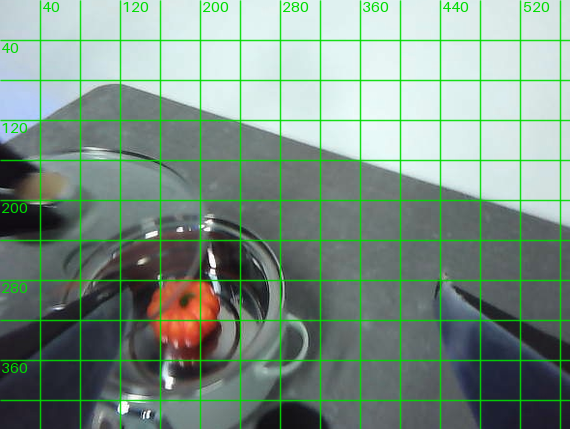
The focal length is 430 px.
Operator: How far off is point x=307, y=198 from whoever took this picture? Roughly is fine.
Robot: 0.78 m
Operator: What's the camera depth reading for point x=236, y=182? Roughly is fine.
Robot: 0.80 m
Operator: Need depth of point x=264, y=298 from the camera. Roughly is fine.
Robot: 0.52 m
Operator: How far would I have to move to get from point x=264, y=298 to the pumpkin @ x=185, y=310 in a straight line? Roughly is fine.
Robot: 0.09 m
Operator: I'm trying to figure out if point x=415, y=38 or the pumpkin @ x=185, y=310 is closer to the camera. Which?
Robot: The pumpkin @ x=185, y=310
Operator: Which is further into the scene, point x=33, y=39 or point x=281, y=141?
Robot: Point x=33, y=39
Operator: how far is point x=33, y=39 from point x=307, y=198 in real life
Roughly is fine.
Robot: 0.80 m
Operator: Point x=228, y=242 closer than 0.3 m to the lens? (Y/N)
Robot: N
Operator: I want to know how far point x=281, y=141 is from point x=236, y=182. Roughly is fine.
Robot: 0.15 m
